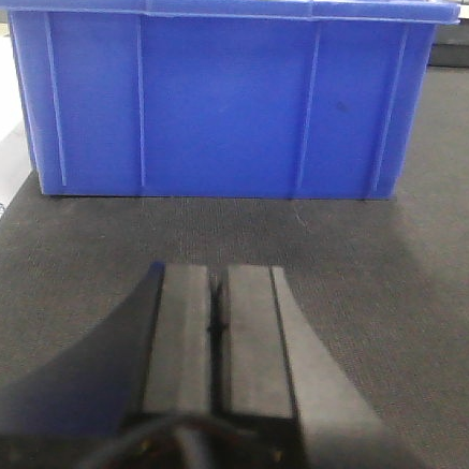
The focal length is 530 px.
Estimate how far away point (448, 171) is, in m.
0.550
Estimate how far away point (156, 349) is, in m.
0.083
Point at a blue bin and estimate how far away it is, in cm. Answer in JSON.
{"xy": [175, 77], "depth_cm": 41.0}
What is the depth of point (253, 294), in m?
0.104
